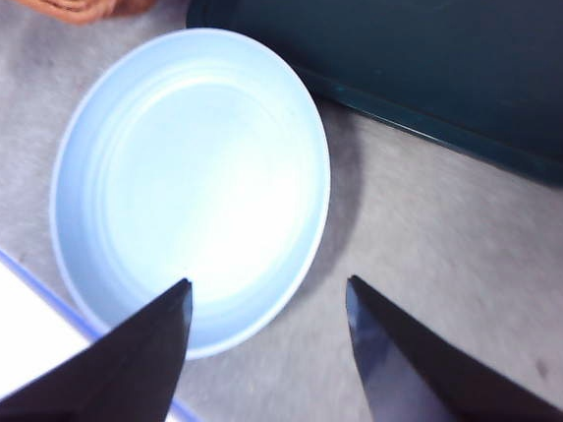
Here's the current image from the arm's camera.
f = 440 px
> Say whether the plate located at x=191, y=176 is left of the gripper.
yes
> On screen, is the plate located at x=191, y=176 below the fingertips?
No.
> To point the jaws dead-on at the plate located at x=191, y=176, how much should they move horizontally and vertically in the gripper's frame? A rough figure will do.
Left: 5 centimeters, down: 3 centimeters.
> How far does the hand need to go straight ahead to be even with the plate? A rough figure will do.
Roughly 18 centimeters.
